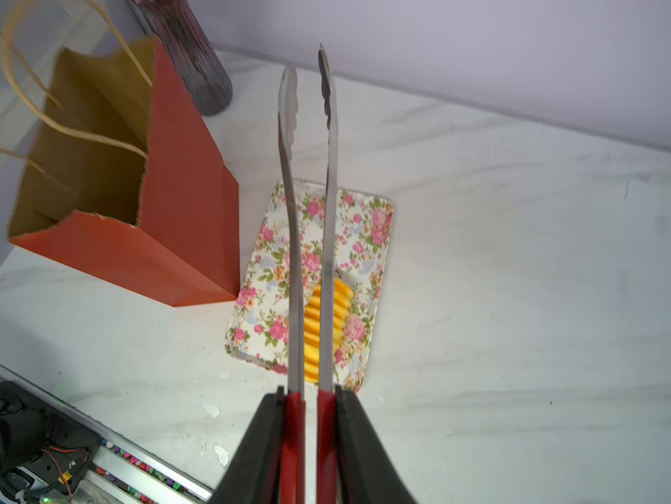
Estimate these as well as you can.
Depth-wise, which is further back, the spot at [600, 365] or the spot at [315, 35]?
Answer: the spot at [315, 35]
For the log: distance between the spot at [231, 210] and the spot at [157, 478]?
Answer: approximately 15.0 inches
distance from camera to the spot at [301, 40]?
Answer: approximately 23.1 inches
depth from camera for the spot at [383, 221]
Answer: approximately 19.6 inches
What distance separates the spot at [623, 126] from the camera?
Answer: approximately 22.1 inches
